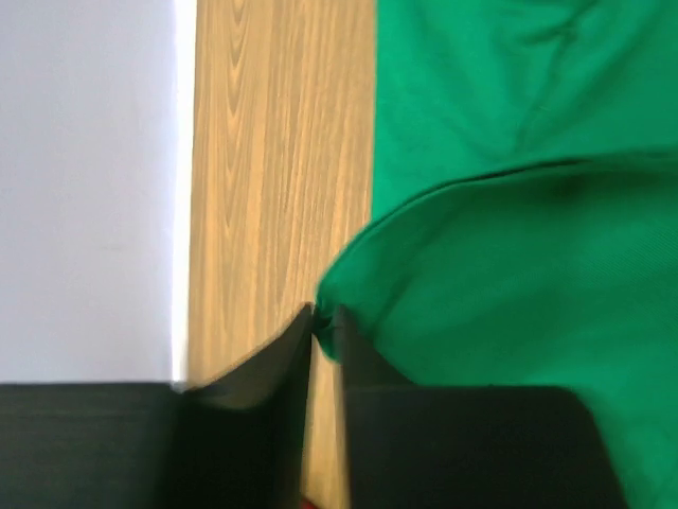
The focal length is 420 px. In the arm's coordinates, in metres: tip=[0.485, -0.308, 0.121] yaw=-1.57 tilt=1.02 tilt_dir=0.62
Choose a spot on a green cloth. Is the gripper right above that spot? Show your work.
Green cloth: pixel (514, 260)
Going straight down, the gripper lands at: (449, 282)
Error right in the picture ≈ 0.034 m
Error up in the picture ≈ 0.014 m
Picture right, in the arm's axes = (cos(yaw), sin(yaw)) = (cos(-1.57), sin(-1.57)) = (0.001, -1.000)
Picture up, in the arm's axes = (-sin(yaw), cos(yaw)) = (1.000, 0.001)
Move = error right * picture right + error up * picture up = 0.034 * (0.001, -1.000) + 0.014 * (1.000, 0.001) = (0.014, -0.034) m
Target = tip + move = (0.485, -0.308) + (0.014, -0.034) = (0.499, -0.342) m
Length of the move = sqrt(0.014^2 + (-0.034)^2) = 0.037 m
Lined up (within 0.02 m)? 0.037 >= 0.02, so no
